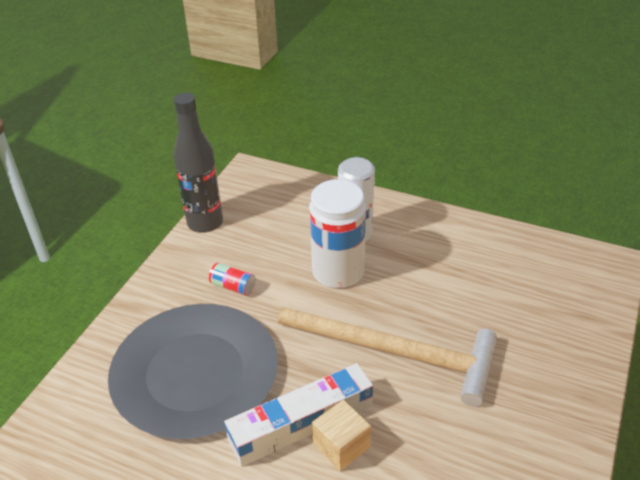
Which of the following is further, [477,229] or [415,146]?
[415,146]

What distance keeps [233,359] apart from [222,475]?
0.169m

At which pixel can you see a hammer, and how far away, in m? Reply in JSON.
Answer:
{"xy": [407, 348], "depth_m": 0.985}

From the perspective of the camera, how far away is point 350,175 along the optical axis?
42.57 inches

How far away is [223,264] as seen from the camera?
1101mm

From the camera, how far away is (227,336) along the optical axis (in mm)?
1029

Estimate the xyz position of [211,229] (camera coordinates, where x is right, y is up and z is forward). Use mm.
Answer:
(-174, 17, 1198)

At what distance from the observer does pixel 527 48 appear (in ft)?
9.805

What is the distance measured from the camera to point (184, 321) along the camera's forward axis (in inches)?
41.14

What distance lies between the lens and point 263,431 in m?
0.871

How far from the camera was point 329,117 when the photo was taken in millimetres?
2654

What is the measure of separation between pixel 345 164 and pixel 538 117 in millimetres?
1717

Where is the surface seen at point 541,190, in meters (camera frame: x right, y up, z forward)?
(0.688, 0.154, 2.323)

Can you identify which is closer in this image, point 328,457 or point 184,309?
point 328,457

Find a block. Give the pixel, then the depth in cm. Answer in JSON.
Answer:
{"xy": [341, 435], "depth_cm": 86.0}

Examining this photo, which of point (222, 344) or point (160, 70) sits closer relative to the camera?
point (222, 344)

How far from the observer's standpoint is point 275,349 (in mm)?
998

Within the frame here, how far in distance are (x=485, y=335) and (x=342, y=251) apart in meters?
0.225

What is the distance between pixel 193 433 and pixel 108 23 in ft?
8.929
